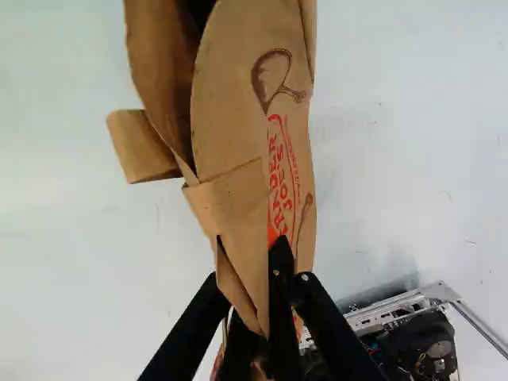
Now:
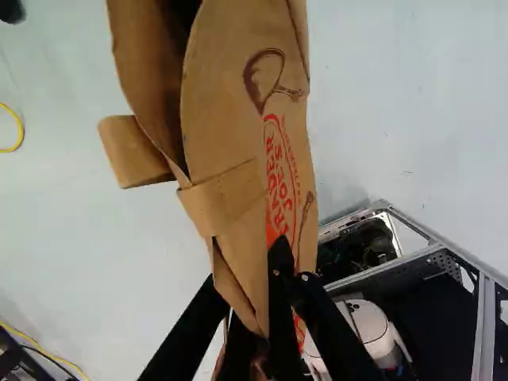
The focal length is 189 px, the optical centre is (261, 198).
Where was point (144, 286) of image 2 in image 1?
[119, 358]
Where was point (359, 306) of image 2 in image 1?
out of view
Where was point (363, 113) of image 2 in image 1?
[424, 168]
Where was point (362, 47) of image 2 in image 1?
[433, 81]
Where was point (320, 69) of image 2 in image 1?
[372, 108]
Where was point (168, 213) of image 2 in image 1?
[151, 279]
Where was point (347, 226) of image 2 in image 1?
[394, 317]
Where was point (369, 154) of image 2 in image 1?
[425, 219]
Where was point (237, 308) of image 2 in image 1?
on the gripper
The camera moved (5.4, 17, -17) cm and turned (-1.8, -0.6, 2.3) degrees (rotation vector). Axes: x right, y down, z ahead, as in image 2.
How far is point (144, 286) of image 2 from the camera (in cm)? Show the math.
Same point in image 1: (119, 358)
Lens distortion: too large to triangulate
Estimated depth ~ 84.5 cm
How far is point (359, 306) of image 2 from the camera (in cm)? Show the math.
Same point in image 1: out of view, so can't triangulate
Estimated depth ~ 35.6 cm
